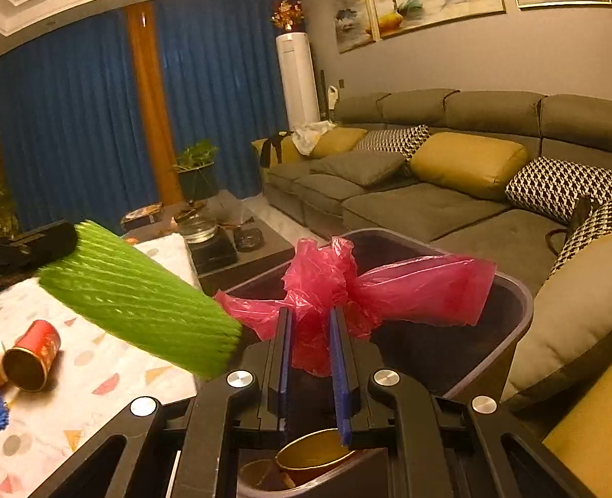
Between pixel (270, 267) and pixel (468, 127), what's the distance in m? -> 1.38
How far back from the lens is pixel (145, 364) in m? -> 0.30
camera to pixel (433, 94) distance pls
[m] -> 1.77
